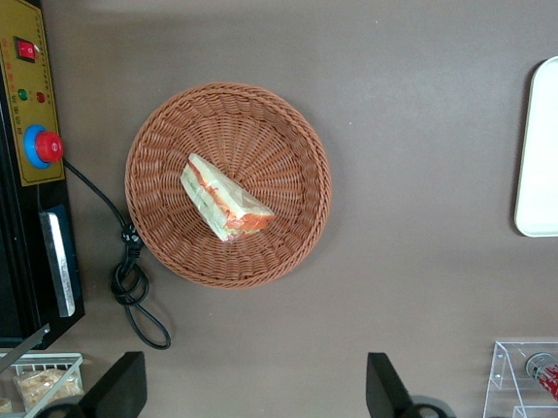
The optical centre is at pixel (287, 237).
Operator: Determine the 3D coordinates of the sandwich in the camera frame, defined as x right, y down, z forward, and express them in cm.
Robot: (-8.0, -4.8, 48.4)
